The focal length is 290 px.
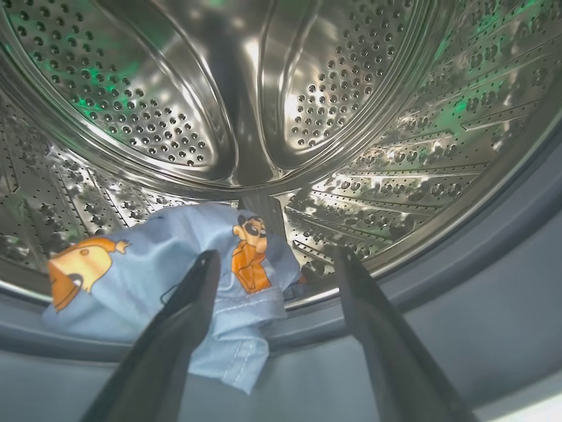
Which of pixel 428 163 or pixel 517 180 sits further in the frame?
pixel 428 163

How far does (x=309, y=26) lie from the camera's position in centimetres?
33.0

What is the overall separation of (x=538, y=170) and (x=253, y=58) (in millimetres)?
314

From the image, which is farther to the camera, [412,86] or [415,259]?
[412,86]

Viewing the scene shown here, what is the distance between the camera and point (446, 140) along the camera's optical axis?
295mm

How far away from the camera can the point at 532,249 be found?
116mm

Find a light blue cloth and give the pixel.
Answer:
[156, 275]

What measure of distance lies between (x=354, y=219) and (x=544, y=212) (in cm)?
23.6

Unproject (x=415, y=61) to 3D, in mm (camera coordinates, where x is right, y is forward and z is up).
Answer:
(165, 343, 183)

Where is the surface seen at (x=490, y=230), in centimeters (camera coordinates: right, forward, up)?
(10.0, 13.4, -0.9)

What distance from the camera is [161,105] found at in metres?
0.371

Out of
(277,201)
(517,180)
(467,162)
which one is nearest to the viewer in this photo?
(517,180)

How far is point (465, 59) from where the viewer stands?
28.6 cm

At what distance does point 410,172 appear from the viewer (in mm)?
323

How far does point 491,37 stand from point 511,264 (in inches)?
9.90

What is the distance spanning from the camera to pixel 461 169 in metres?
0.271

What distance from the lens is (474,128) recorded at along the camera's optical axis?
26.8cm

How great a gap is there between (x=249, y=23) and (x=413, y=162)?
244 mm
